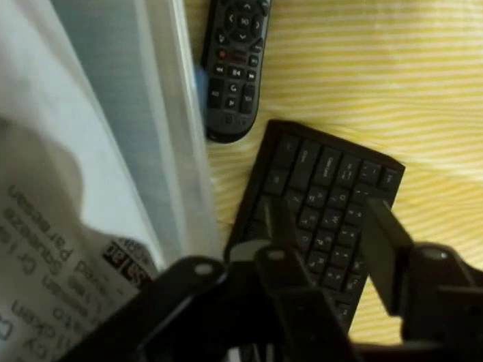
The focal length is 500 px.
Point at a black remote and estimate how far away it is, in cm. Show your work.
Pixel: (239, 36)
Edge pixels: (208, 26), (265, 34)
Apparent span = sqrt((265 - 208)^2 + (34 - 26)^2) = 58 px
True span ≈ 4.2 cm
Distance = focal length * true span / apparent span = 500 * 4.2 / 58 = 36.2 cm
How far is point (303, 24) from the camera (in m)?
0.387
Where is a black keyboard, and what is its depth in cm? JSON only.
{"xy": [318, 170], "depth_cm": 41.0}
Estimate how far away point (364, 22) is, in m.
0.401
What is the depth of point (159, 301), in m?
0.107
